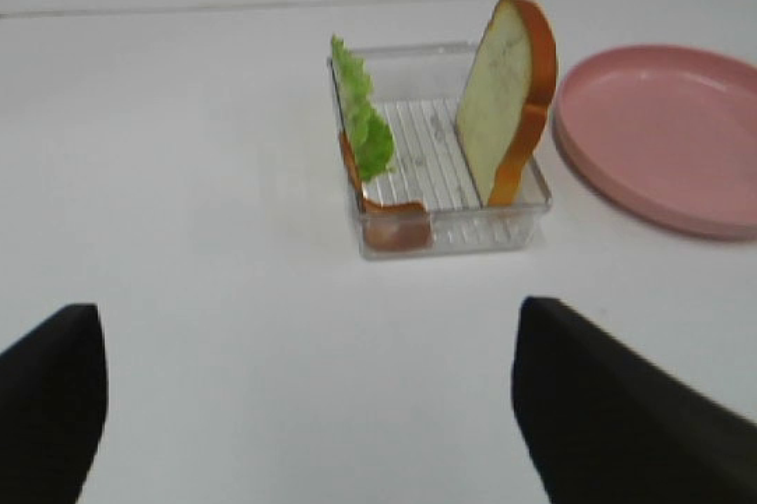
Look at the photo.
If this image were projected onto a thin translucent screen, which side of the orange crust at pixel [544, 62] would the lettuce leaf seem to be on, right or left, to someone standing beside the projector?
Left
From the camera's view, does putting your hand on the right side of the orange crust and pushing move the orange crust toward the lettuce leaf?
Yes
